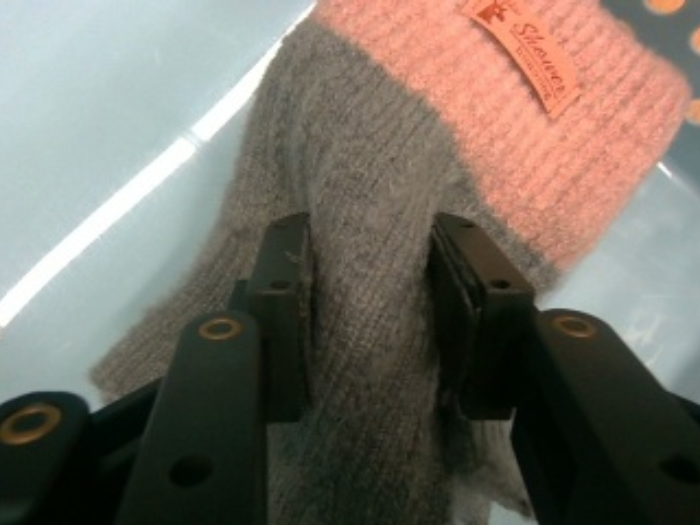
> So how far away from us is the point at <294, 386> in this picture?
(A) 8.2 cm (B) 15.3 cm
(A) 8.2 cm
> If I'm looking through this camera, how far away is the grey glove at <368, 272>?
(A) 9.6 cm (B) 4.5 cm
(A) 9.6 cm
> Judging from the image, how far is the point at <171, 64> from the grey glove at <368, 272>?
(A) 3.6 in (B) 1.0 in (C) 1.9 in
(A) 3.6 in
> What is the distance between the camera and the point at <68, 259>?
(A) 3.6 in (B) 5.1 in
(B) 5.1 in
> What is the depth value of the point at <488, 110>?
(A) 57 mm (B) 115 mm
(B) 115 mm
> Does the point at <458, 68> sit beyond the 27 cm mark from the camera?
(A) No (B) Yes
(A) No
